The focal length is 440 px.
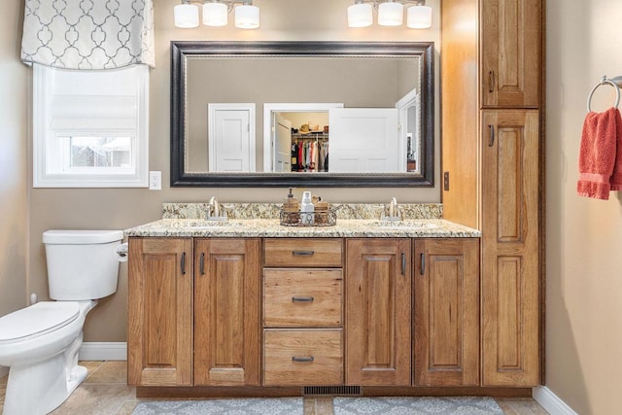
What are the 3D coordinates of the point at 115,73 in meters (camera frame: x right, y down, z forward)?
(-1.20, -0.82, 2.72)

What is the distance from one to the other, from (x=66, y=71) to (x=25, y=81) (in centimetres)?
23

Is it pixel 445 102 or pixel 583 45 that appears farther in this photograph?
pixel 445 102

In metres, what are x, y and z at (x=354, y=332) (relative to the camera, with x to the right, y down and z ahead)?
(0.21, 0.60, 2.13)

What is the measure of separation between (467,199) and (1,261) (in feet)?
8.34

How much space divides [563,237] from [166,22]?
247 centimetres

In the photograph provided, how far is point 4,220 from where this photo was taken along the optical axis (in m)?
2.46

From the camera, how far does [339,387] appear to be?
2258mm

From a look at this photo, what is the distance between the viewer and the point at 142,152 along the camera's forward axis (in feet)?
8.79

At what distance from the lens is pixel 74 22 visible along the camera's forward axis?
258 centimetres

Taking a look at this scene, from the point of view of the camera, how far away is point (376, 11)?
2646 mm

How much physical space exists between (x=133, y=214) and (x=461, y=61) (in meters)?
2.08

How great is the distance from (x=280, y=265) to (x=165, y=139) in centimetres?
115

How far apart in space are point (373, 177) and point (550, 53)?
43.4 inches

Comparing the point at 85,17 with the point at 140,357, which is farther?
the point at 85,17

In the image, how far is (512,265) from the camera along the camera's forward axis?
213 cm

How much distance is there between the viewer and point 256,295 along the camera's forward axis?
2.13m

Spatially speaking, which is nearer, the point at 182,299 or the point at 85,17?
the point at 182,299

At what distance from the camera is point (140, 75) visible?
267 centimetres

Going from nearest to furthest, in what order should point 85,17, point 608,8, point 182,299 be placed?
point 608,8 < point 182,299 < point 85,17

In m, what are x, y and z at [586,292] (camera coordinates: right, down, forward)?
(1.15, 0.35, 1.84)

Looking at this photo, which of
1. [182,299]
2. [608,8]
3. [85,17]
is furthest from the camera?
[85,17]

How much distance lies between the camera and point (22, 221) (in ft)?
8.60
